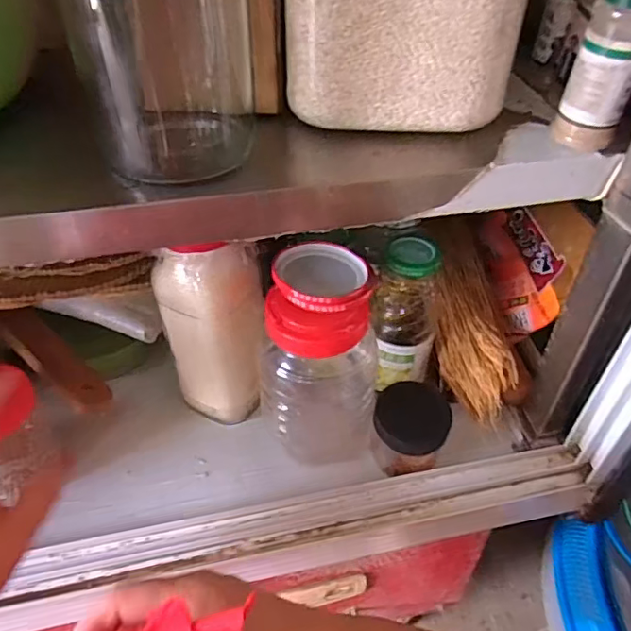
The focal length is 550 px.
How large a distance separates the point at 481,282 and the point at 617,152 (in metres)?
0.185

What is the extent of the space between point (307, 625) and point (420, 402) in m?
0.219

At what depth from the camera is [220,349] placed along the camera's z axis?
0.451m

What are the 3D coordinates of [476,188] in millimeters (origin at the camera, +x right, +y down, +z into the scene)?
(101, -80, 345)

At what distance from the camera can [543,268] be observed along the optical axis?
1.610 feet

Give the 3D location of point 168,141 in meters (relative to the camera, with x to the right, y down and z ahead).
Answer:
(-0.085, -0.101, 0.318)

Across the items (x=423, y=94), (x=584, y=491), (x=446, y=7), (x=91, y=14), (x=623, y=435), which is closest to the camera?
(x=91, y=14)

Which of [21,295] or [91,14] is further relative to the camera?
[21,295]

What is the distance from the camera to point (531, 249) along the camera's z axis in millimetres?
507

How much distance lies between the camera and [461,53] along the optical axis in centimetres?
31.7

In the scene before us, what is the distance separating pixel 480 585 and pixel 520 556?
0.075 meters

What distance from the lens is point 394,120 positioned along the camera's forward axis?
34.6 centimetres

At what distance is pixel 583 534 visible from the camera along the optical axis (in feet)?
2.306

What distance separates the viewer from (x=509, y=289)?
0.519 meters

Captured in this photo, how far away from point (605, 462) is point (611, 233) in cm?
19.2

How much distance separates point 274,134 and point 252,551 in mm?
310

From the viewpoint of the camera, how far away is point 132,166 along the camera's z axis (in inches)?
12.35

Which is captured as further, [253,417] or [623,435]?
[253,417]

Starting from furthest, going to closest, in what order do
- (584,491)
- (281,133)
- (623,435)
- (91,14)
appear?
1. (584,491)
2. (623,435)
3. (281,133)
4. (91,14)

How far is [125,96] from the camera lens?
0.289 metres

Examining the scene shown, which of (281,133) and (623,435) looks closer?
(281,133)

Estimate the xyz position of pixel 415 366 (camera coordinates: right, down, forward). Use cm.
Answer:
(9.0, 4.6, 49.7)

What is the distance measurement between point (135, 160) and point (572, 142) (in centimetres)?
27.0
